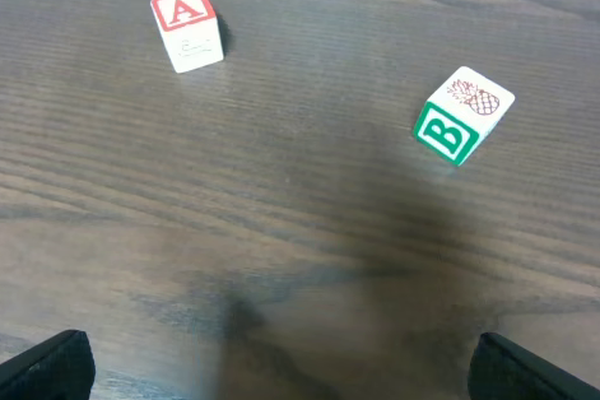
The separation between the fingertips and the cube at (x=470, y=101) measures 6.2 inches.
